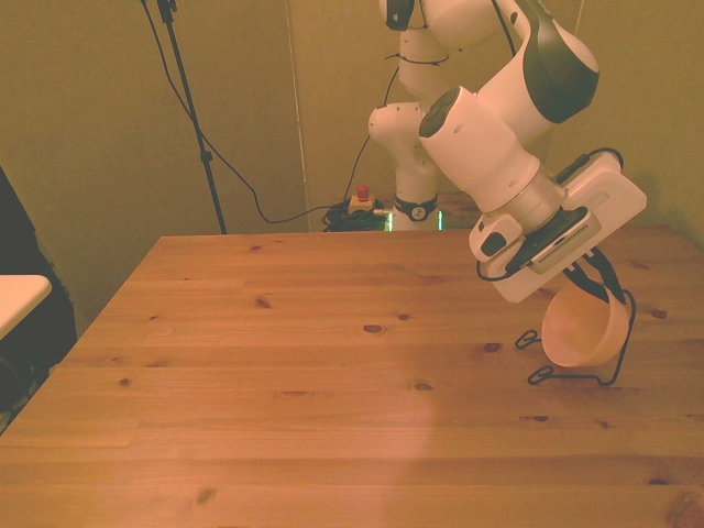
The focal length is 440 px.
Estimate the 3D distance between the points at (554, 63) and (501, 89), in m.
0.064
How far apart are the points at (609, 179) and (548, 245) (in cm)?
9.8
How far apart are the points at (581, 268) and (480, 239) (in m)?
0.134
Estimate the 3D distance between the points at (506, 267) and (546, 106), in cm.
19.4
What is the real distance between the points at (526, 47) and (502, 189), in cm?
16.7
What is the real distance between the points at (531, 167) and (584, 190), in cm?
7.1
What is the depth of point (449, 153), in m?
0.487
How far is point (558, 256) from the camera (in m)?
0.537
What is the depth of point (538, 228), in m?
0.514
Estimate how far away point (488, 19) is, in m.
0.606
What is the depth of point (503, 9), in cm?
56.1
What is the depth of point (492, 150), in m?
0.476
